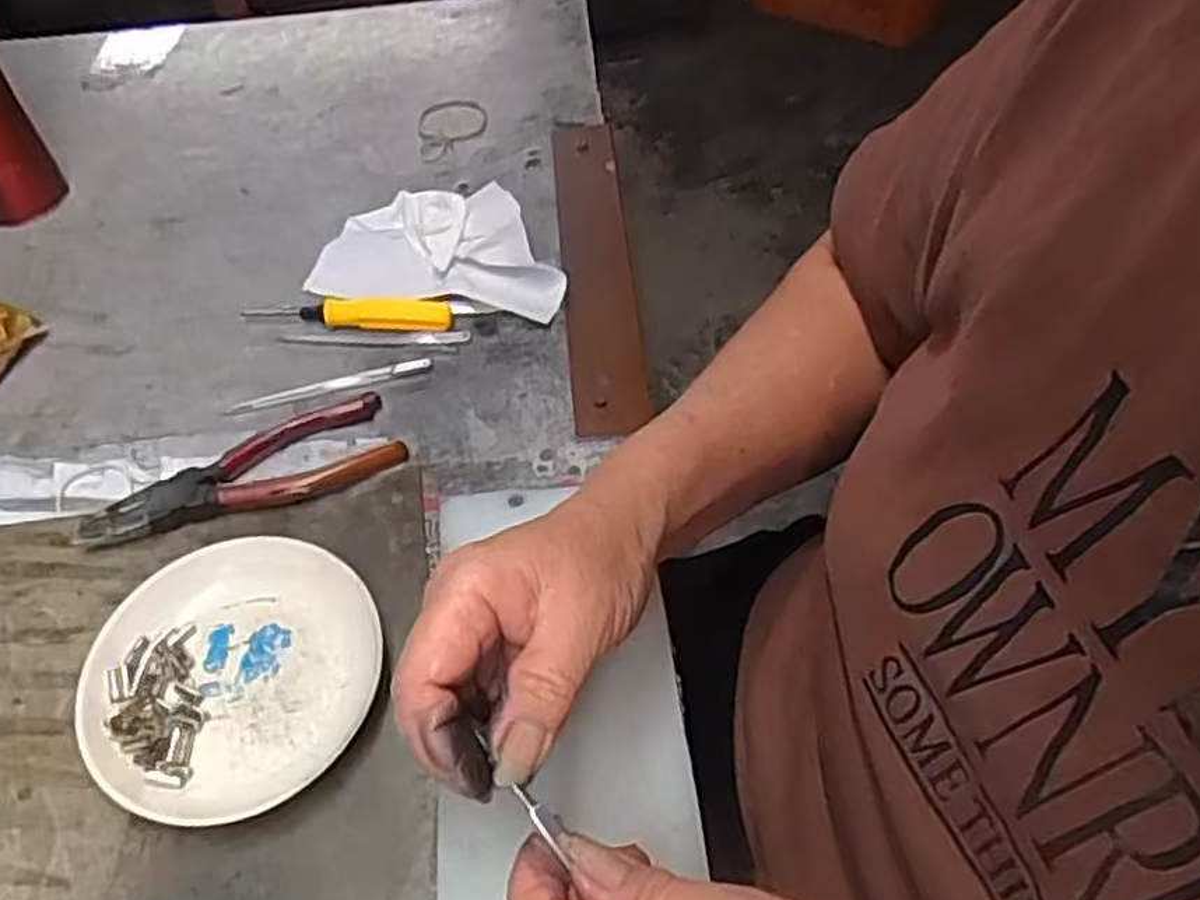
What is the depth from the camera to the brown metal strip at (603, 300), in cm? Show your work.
Opposite edges: (584, 124), (617, 440)
Real size across the line of sight ~ 18.0 cm
Size in the image = sqrt((617 - 584)**2 + (440 - 124)**2) = 318 px
Focal length ~ 920 px
Distance = focal length * real size / size in the image = 920 * 18.0 / 318 = 52.1 cm
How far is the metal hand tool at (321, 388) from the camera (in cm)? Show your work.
Opposite edges: (230, 414), (433, 364)
Real size across the line of sight ~ 10.9 cm
Size in the image = sqrt((433 - 230)**2 + (414 - 364)**2) = 209 px
Distance = focal length * real size / size in the image = 920 * 10.9 / 209 = 48.0 cm
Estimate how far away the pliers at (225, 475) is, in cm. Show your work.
Opposite edges: (78, 524), (382, 408)
Real size across the line of sight ~ 15.5 cm
Size in the image = sqrt((382 - 78)**2 + (524 - 408)**2) = 325 px
Distance = focal length * real size / size in the image = 920 * 15.5 / 325 = 43.9 cm
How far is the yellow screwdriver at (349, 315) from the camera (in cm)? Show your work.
Opposite edges: (243, 314), (456, 315)
Real size across the line of sight ~ 11.7 cm
Size in the image = sqrt((456 - 243)**2 + (315 - 314)**2) = 213 px
Distance = focal length * real size / size in the image = 920 * 11.7 / 213 = 50.5 cm
